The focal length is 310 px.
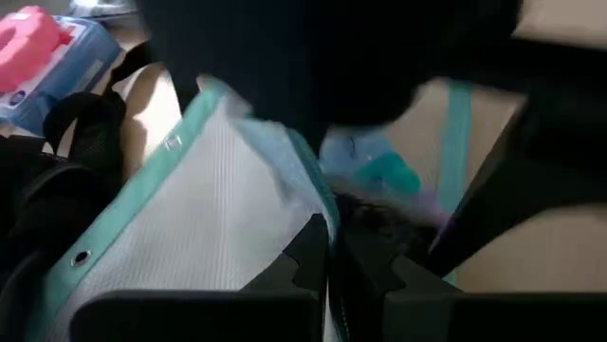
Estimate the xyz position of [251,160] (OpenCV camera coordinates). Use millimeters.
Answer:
(-43, -11, 244)

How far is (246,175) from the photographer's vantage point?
0.241 meters

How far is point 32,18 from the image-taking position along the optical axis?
0.374 m

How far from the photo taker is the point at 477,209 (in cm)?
9.4

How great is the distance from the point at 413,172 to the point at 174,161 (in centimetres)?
20.0

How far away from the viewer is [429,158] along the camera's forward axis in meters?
0.225

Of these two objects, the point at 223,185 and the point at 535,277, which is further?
the point at 223,185

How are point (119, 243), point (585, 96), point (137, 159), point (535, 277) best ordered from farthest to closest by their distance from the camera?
1. point (137, 159)
2. point (119, 243)
3. point (535, 277)
4. point (585, 96)

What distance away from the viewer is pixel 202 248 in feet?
0.745

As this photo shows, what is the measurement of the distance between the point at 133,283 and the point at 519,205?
0.244 meters

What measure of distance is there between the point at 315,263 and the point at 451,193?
0.171m

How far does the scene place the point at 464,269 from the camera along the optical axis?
19.2cm

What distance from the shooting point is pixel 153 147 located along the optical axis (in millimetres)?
316

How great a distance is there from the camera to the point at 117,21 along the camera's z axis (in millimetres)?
424

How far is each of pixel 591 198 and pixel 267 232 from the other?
6.82 inches

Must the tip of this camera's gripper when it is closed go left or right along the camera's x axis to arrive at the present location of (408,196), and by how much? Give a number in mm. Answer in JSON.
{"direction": "right", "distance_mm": 57}

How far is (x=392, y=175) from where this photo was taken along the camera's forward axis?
0.680ft

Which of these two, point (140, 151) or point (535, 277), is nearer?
point (535, 277)

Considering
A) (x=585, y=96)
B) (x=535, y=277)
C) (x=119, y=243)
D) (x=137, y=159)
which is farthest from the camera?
(x=137, y=159)

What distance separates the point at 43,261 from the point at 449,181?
28.0 cm

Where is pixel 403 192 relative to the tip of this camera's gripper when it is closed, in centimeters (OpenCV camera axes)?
(5.4, -0.7, 9.3)

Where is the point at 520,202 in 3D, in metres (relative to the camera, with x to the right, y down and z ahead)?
(0.057, 0.008, 0.082)

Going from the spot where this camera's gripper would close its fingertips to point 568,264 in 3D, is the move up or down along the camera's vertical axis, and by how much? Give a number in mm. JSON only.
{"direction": "down", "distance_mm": 34}

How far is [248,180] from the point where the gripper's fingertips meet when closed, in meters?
0.140

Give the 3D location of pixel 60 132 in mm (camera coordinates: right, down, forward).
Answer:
(-264, -44, 326)

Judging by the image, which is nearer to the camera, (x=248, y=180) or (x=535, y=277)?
(x=535, y=277)

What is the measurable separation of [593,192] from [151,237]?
10.11 inches
